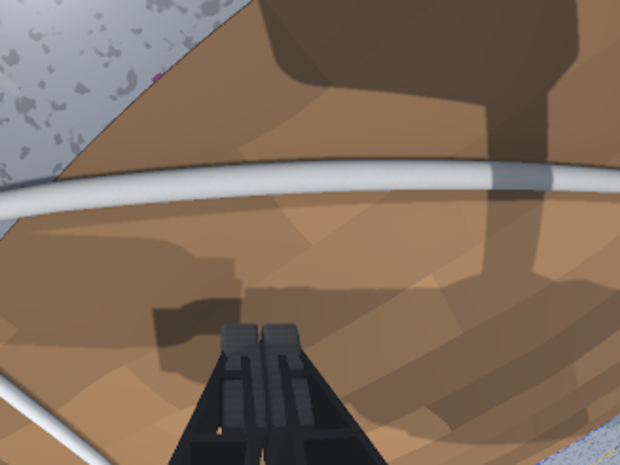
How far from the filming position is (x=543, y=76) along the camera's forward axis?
0.276 feet

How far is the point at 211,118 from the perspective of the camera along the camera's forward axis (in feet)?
0.26

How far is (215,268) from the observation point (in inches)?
3.82

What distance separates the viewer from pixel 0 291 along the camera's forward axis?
8.9 centimetres

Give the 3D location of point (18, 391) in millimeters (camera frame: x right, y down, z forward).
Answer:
(-87, 48, 107)

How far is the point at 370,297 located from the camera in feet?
0.36

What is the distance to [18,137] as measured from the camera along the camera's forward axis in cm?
7.3

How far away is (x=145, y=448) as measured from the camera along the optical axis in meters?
0.14

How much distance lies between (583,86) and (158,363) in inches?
5.04

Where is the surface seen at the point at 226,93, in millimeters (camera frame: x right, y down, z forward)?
(-14, -25, 76)

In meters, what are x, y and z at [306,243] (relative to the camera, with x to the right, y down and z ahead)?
(-0.001, 0.002, 0.098)

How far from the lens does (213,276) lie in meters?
0.10

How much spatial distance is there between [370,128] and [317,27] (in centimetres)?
2.2

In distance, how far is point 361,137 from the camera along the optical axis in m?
0.09
